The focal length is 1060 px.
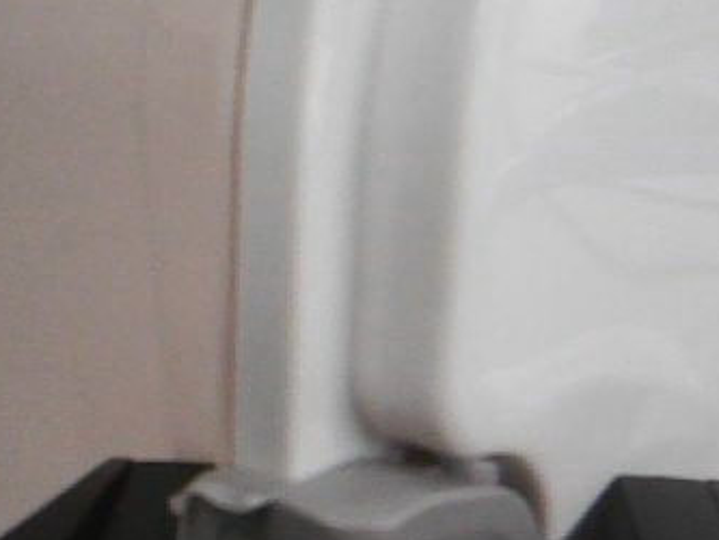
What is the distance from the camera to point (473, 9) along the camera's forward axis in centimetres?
8.7

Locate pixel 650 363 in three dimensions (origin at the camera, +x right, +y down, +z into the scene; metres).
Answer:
(0.032, 0.010, 0.116)

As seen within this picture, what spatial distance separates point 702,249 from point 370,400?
1.74 inches

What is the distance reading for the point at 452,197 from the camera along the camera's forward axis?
0.298ft

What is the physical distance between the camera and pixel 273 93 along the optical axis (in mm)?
90

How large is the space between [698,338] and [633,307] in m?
0.014

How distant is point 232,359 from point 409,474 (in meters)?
0.019

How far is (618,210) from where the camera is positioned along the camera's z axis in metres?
0.105

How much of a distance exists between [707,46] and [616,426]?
4.0 centimetres

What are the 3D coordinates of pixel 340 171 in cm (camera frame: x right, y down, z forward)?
(-0.2, -0.8, 9.2)

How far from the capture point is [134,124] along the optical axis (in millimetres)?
100

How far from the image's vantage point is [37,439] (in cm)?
12.9

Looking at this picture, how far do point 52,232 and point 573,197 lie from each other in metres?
0.055

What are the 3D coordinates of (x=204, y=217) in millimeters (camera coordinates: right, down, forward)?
(-14, -5, 97)

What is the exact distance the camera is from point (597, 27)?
0.316 feet

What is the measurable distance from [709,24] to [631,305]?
0.029m

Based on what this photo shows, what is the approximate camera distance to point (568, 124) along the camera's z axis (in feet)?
0.318

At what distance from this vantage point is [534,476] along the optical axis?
0.104m
